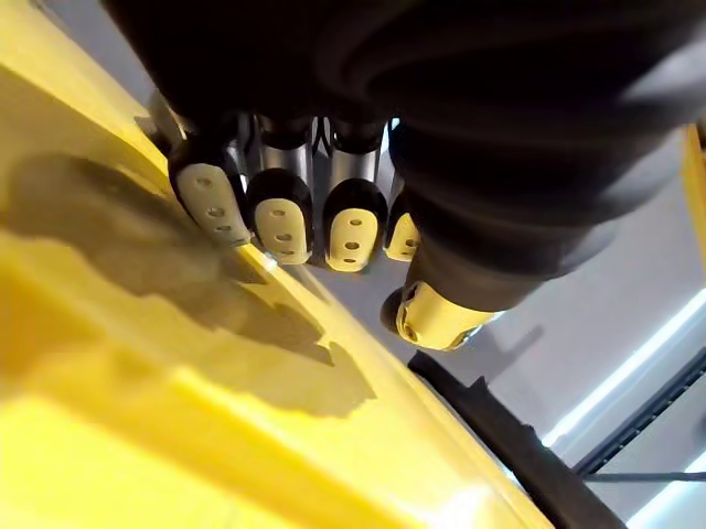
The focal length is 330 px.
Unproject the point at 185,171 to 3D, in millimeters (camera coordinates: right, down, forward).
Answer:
(-49, -30, 95)

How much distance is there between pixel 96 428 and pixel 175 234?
0.07 meters

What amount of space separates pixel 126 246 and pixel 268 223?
2.14 inches

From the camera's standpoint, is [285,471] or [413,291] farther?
[413,291]

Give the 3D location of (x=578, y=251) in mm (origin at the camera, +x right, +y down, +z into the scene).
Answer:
(42, -5, 64)

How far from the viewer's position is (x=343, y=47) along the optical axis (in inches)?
2.05

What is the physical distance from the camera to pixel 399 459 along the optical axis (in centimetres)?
8.7

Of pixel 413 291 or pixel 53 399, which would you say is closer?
pixel 53 399

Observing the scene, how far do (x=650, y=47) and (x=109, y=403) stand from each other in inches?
3.05

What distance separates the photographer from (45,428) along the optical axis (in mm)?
38

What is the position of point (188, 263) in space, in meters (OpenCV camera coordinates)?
(-0.045, -0.003, 0.087)

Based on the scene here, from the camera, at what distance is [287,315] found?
5.22 inches

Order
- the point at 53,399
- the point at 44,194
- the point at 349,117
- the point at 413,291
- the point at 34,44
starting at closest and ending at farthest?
the point at 53,399 → the point at 44,194 → the point at 349,117 → the point at 413,291 → the point at 34,44

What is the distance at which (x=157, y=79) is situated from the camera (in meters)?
0.08

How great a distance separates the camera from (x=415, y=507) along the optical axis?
0.226ft

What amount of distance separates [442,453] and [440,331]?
0.06 meters

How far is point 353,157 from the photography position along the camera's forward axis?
11.3 cm

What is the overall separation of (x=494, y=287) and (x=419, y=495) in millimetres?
51

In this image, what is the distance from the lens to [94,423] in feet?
0.13

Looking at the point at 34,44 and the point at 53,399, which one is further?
the point at 34,44

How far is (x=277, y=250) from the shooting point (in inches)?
5.17

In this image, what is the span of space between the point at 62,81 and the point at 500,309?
173 mm

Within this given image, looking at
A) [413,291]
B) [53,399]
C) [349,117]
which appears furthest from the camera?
[413,291]
